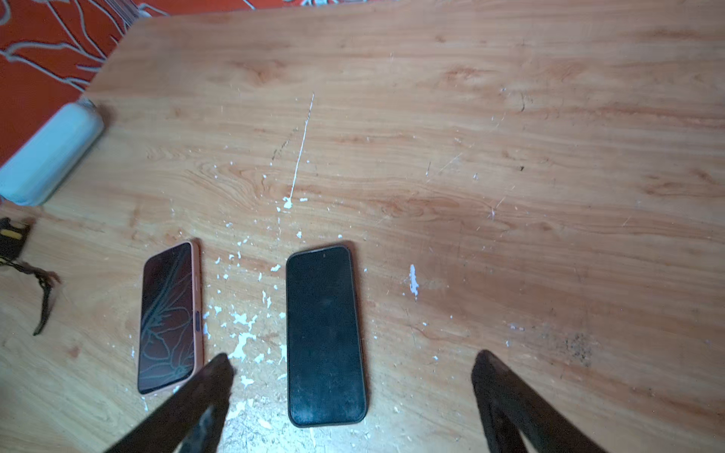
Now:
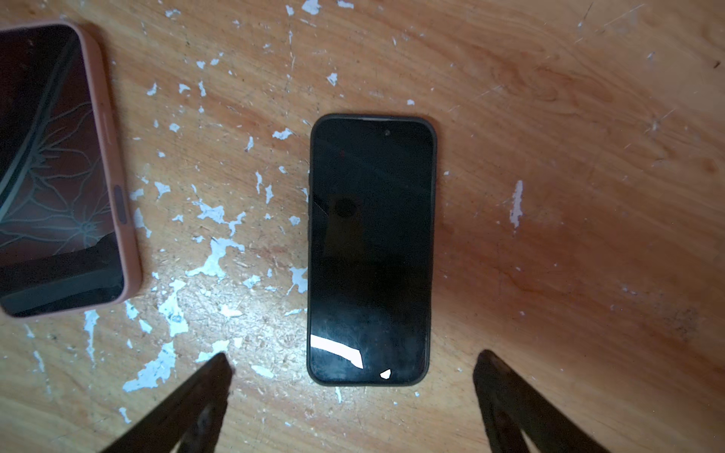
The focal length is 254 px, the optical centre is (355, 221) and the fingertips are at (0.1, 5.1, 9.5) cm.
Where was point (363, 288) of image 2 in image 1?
[319, 351]
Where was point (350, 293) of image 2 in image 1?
[311, 356]
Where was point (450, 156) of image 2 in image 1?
[366, 259]
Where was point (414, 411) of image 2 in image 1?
[368, 451]
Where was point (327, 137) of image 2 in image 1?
[293, 265]
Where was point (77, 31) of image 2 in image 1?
[191, 243]
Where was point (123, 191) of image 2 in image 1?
[199, 314]
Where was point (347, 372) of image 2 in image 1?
[314, 415]
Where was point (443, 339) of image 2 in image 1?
[381, 386]
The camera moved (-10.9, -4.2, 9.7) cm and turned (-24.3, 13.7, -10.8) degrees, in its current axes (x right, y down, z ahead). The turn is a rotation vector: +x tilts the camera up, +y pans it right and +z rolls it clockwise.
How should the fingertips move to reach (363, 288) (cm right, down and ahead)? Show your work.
In image 1: (319, 351)
Lens distortion: small
With the camera's turn undone = (319, 351) rotated by (24.3, -13.7, 10.8) degrees = (247, 224)
Shift in x = 247 − 363 = -116 px
Pixels from centre = 247 − 355 = -108 px
Depth = (focal length × move right − pixels from centre × move ahead) ÷ shift = (254 × (-10.9) − (-108) × 9.7) ÷ (-116) = (-2768.6 − (-1047.6)) ÷ (-116) = -1721 ÷ (-116) = 14.8 cm
Right of the camera ≈ 0.5 cm
Down from the camera ≈ 3.7 cm
From the fingertips = (right, down, depth) − fingertips = (0.5, 3.7, 14.8) − (0.1, 5.1, 9.5) = (0.4, -1.4, 5.3) cm
Would the fingertips close on that exact spot? no
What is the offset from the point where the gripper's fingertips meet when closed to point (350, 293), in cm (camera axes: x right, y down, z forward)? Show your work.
In image 1: (311, 356)
Lens distortion: small
With the camera's turn undone = (311, 356) rotated by (24.3, -13.7, 10.8) degrees = (239, 227)
Shift in x = 239 − 350 = -111 px
Pixels from centre = 239 − 355 = -116 px
Depth = (focal length × move right − pixels from centre × move ahead) ÷ shift = (254 × (-10.9) − (-116) × 9.7) ÷ (-111) = (-2768.6 − (-1125.2)) ÷ (-111) = -1643.4 ÷ (-111) = 14.8 cm
Right of the camera ≈ -0.3 cm
Down from the camera ≈ 3.9 cm
From the fingertips = (right, down, depth) − fingertips = (-0.3, 3.9, 14.8) − (0.1, 5.1, 9.5) = (-0.4, -1.2, 5.3) cm
Would the fingertips close on that exact spot? no
